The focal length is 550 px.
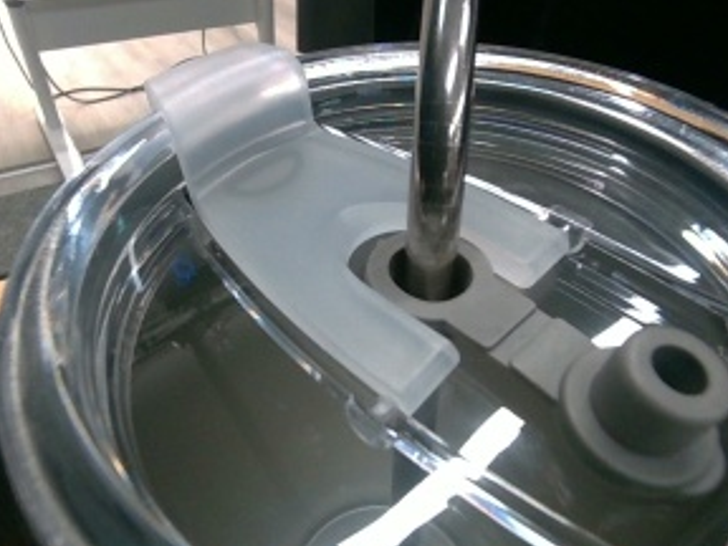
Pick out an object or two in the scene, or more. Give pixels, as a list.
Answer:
- clear lid [248, 180]
- grey seal [441, 281]
- metal straw [443, 104]

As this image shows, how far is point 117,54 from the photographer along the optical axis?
7.089ft

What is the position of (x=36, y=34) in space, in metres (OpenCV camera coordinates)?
(-0.919, -0.671, 1.548)

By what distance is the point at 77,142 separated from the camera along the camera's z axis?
1.719 m

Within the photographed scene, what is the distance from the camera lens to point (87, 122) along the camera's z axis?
1.802 meters

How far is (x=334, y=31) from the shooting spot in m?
1.926

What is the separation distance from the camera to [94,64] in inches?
82.13

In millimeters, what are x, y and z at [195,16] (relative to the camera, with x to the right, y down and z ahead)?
(-545, -833, 1792)

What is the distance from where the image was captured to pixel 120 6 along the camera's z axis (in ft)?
5.361

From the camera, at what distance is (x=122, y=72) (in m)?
2.064

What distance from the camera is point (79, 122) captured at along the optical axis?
1797 millimetres
